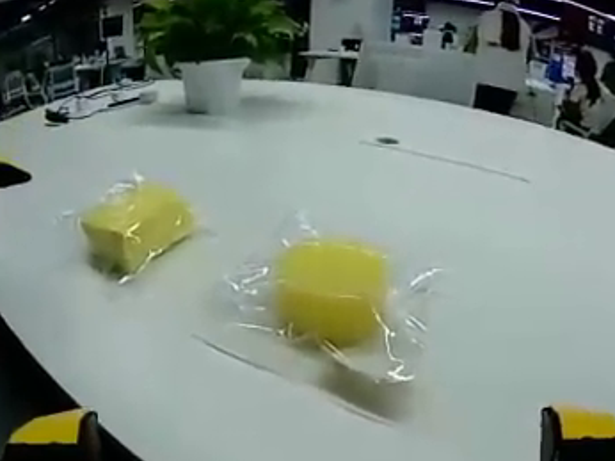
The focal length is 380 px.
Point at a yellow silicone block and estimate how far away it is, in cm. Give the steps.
Location: (331, 283)
Edges: (276, 292), (386, 292)
Size in the image = 386 − 276 = 110 px
True size ≈ 7.0 cm
Depth = focal length × true size ÷ size in the image = 380 × 7.0 ÷ 110 = 24.2 cm
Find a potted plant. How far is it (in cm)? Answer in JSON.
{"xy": [208, 32], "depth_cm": 67.7}
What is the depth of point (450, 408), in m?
0.20
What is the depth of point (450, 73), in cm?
109.0
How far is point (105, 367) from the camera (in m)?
0.21
